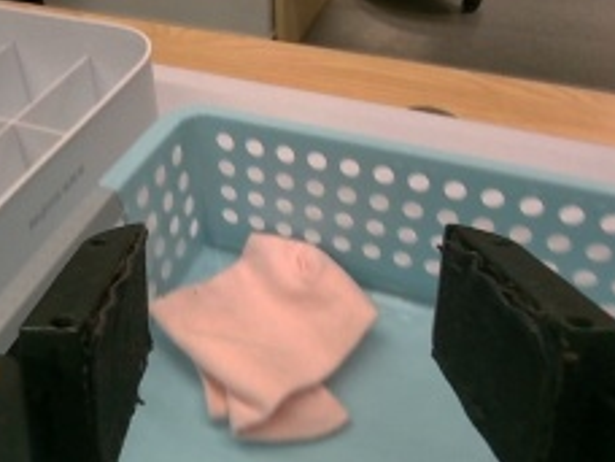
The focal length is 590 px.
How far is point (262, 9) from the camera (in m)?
1.516
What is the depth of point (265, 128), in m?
0.262
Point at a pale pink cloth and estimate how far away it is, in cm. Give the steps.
Pixel: (271, 322)
Edge pixels: (207, 391), (359, 289)
Size in the image = sqrt((359 - 207)^2 + (391 - 289)^2) = 183 px
Real size: about 8.1 cm
Distance = focal length * real size / size in the image = 590 * 8.1 / 183 = 26.1 cm
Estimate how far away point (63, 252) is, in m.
0.213
